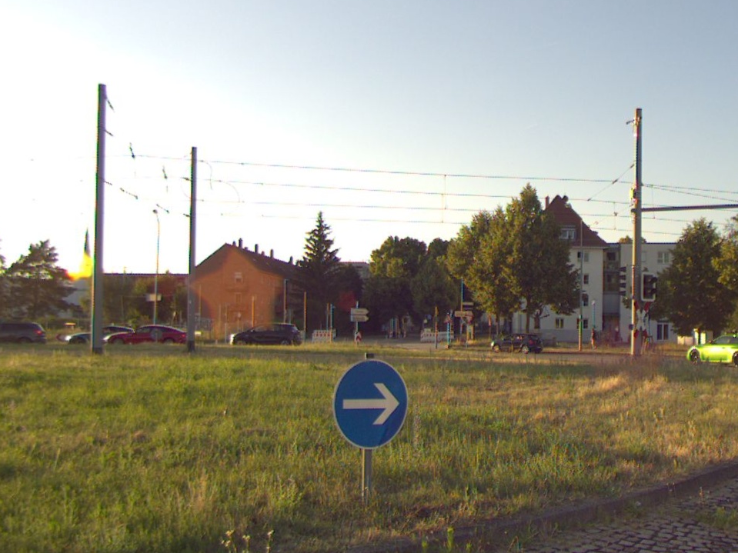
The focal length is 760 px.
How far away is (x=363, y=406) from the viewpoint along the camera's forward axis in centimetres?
523

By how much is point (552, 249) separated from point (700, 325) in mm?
15659

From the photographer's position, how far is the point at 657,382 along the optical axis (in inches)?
580

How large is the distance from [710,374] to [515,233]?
129 ft

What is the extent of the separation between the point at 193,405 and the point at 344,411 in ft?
14.2

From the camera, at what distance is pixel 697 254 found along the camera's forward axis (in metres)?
56.9

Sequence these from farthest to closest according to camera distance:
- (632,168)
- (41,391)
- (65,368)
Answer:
(632,168), (65,368), (41,391)

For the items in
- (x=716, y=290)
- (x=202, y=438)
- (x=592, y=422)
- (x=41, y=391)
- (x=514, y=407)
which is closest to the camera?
(x=202, y=438)

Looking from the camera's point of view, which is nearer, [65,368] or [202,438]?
[202,438]

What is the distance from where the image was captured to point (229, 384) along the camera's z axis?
451 inches

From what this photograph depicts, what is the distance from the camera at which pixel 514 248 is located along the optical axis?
55261 millimetres

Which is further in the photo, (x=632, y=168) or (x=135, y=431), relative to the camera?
(x=632, y=168)

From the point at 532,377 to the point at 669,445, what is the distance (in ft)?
28.0

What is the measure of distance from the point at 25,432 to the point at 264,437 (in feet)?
6.59

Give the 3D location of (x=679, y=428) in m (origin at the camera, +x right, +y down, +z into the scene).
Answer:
(3.60, 1.69, 8.38)

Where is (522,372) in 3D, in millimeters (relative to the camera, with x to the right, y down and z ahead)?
(3415, 2045, 16481)

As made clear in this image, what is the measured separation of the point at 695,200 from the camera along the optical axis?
85.0ft

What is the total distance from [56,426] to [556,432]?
5.06 meters

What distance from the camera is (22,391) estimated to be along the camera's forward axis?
34.1ft

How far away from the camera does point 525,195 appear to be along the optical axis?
5818 centimetres

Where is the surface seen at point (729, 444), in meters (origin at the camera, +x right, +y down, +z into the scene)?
(3.65, 1.63, 7.26)

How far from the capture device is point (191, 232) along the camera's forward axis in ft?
113

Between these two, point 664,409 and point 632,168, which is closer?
point 664,409
